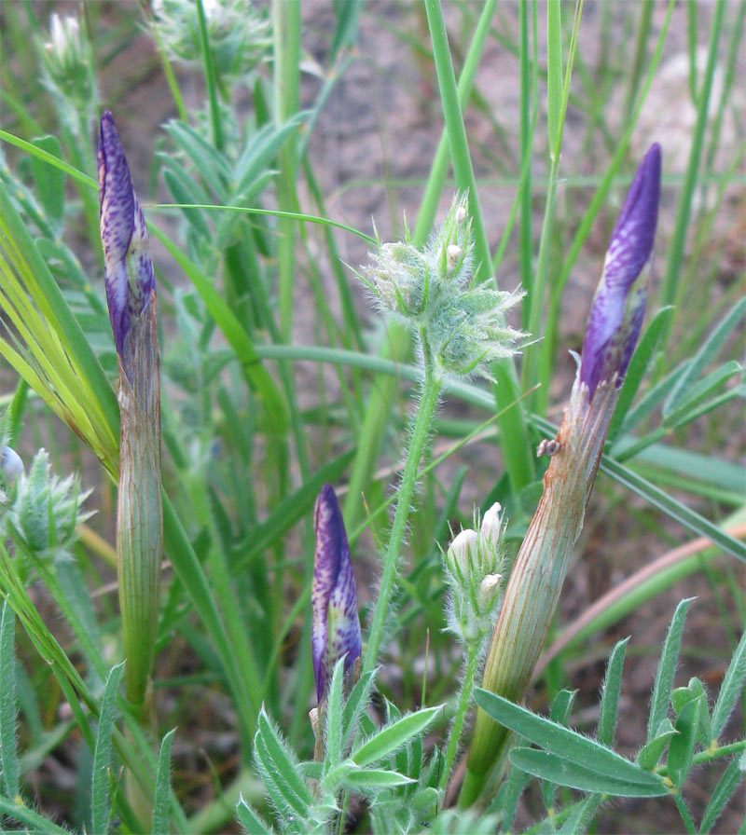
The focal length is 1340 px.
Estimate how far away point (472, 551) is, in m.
0.146
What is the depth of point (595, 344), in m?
0.142
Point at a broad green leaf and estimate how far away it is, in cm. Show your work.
Position in the image: (564, 742)
Opposite edges: (475, 697), (657, 787)
Size in pixels = √((657 - 475)² + (787 - 697)²) = 203 px
True size ≈ 2.2 cm
Depth = focal length · true size / size in pixels = 1340 · 2.2 / 203 = 14.5 cm
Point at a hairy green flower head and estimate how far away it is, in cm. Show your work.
Position in the image: (444, 298)
Opposite edges: (405, 235), (489, 376)
Size in pixels = √((489 - 405)² + (376 - 235)²) = 164 px
True size ≈ 1.8 cm
Depth = focal length · true size / size in pixels = 1340 · 1.8 / 164 = 14.7 cm
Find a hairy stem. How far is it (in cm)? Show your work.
Position in the image: (404, 510)
Opposite edges: (367, 672), (426, 353)
Size in pixels = √((426 - 367)² + (672 - 353)²) = 324 px
True size ≈ 3.5 cm
Depth = focal length · true size / size in pixels = 1340 · 3.5 / 324 = 14.5 cm
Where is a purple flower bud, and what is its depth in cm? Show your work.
Position in the image: (621, 280)
Opposite edges: (591, 397), (656, 143)
Size in pixels = √((656 - 591)² + (397 - 143)²) = 262 px
True size ≈ 2.7 cm
Depth = focal length · true size / size in pixels = 1340 · 2.7 / 262 = 13.8 cm
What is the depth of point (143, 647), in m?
0.165
